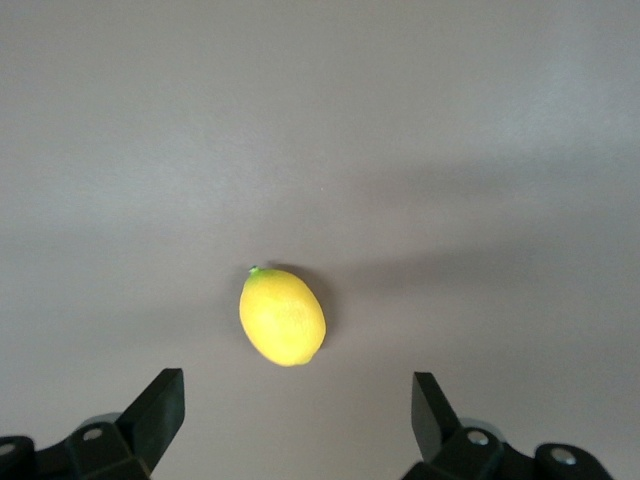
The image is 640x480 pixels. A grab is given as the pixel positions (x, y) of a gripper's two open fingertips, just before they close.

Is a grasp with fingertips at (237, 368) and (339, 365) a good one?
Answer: No

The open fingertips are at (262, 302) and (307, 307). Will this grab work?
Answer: No

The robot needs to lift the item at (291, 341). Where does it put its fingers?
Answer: [[234, 295], [333, 331]]

